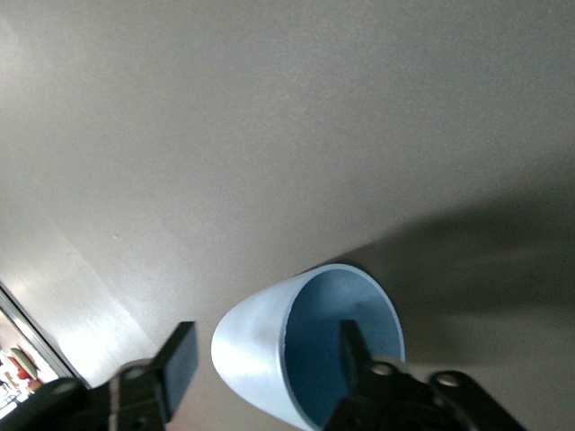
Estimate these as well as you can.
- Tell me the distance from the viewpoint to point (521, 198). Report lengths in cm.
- 13 centimetres
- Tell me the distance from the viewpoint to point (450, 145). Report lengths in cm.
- 13 centimetres
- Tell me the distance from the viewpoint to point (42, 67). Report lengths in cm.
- 29 centimetres
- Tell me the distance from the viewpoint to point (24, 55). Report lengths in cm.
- 29 centimetres
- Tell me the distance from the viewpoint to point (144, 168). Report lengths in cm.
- 27 centimetres
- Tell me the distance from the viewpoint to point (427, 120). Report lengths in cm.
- 13 centimetres
